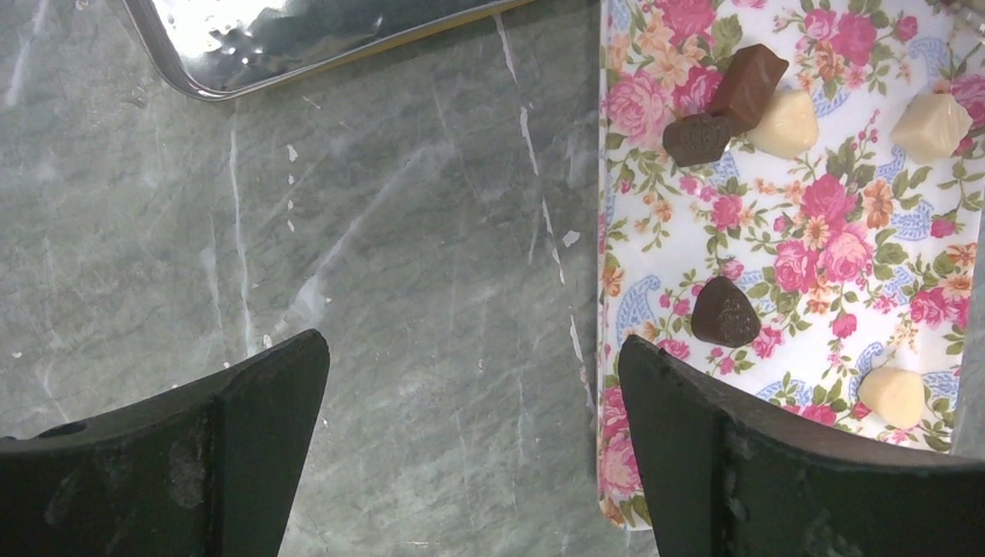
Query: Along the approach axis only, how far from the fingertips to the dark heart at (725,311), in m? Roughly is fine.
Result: 0.06 metres
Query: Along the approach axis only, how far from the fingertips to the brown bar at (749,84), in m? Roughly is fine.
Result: 0.13 metres
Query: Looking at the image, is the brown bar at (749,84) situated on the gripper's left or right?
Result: Right
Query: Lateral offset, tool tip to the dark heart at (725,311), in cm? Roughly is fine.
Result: Right by 12 centimetres
